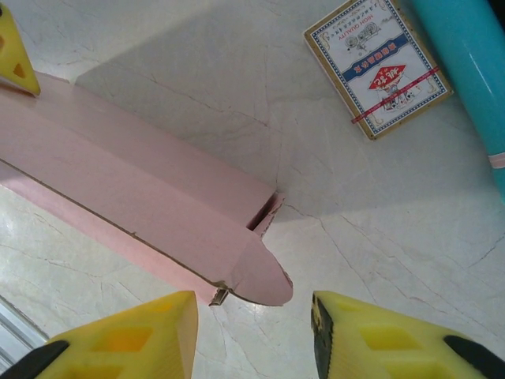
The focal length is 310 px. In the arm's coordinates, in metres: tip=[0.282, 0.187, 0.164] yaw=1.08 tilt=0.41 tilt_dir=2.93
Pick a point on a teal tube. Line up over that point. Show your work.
Teal tube: at (465, 79)
Going straight down, the gripper lands at: (258, 289)
Gap right in the picture ≈ 0.119 m
Gap up in the picture ≈ 0.094 m
Picture right, in the arm's axes = (cos(yaw), sin(yaw)) = (cos(1.08), sin(1.08)) = (0.471, 0.882)
Picture up, in the arm's axes = (-sin(yaw), cos(yaw)) = (-0.882, 0.471)
Move = gap right × picture right + gap up × picture up = 0.119 × (0.471, 0.882) + 0.094 × (-0.882, 0.471) = (-0.027, 0.149) m
Target = tip + move = (0.282, 0.187) + (-0.027, 0.149) = (0.255, 0.336) m
Length of the move = √((-0.027)² + 0.149²) = 0.151 m
Already lined up (within 0.02 m)? 0.151 ≥ 0.02, so no
